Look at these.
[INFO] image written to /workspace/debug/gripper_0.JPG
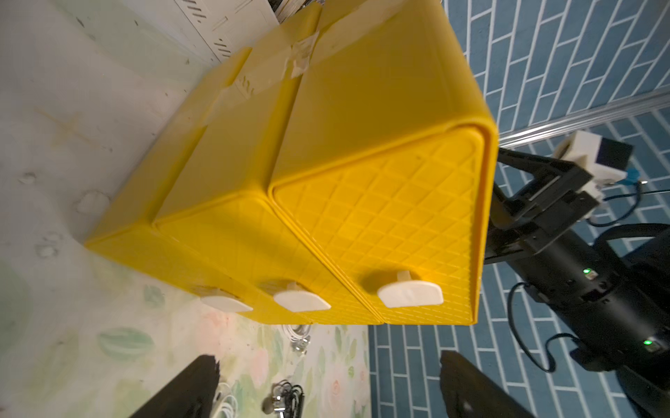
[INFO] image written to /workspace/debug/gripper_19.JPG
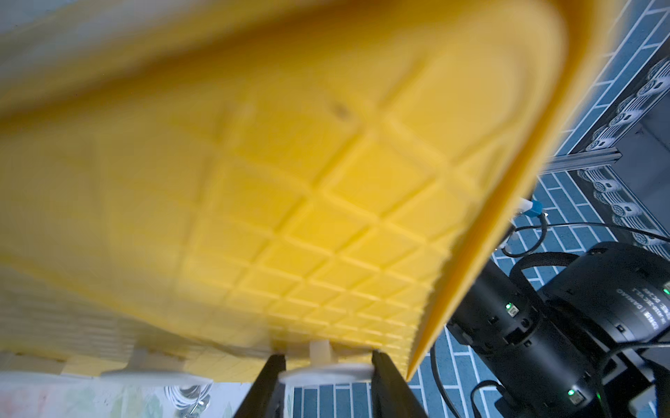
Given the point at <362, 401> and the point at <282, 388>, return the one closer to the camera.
The point at <282, 388> is nearer.
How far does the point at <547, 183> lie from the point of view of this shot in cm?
It's 72.2 cm away.
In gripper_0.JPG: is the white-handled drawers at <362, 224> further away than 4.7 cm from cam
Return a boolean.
True
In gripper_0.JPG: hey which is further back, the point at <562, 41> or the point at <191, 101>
The point at <562, 41>, I'd say.
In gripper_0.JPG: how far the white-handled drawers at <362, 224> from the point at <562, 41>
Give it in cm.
roughly 73.2 cm
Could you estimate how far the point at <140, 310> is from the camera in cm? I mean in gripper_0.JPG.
I'd say 17.8 cm.
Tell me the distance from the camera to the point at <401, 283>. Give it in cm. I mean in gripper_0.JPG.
I'd estimate 12.1 cm.
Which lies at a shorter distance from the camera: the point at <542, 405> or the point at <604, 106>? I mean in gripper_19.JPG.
Closer: the point at <542, 405>
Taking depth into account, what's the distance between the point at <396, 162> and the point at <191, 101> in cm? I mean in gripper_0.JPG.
About 22.7 cm apart.
